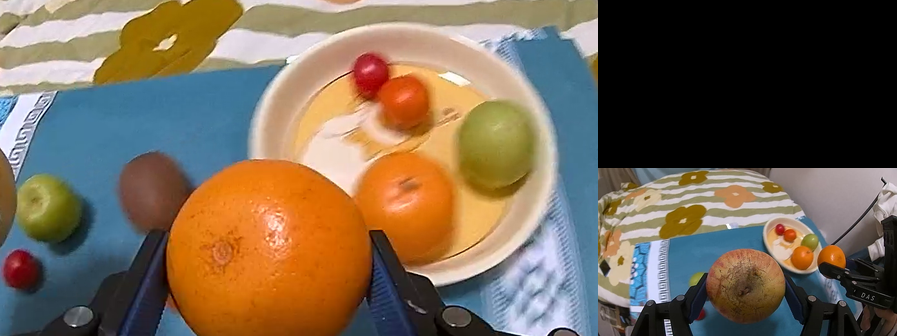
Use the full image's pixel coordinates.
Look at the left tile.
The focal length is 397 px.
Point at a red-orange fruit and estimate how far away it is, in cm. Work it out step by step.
Location: (404, 99)
Endpoints: (400, 75), (409, 129)
Size in the image = √((409 − 400)² + (129 − 75)²) = 55 px
True size ≈ 3.7 cm
Depth = focal length × true size ÷ size in the image = 397 × 3.7 ÷ 55 = 26.7 cm
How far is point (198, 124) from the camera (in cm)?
32.3
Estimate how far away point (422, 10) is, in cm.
61.3
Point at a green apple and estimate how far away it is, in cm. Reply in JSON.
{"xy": [48, 206], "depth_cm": 25.4}
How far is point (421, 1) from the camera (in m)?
0.625
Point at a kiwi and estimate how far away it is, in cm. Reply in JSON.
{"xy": [153, 188], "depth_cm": 25.3}
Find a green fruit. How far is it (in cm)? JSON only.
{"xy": [497, 143], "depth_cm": 19.9}
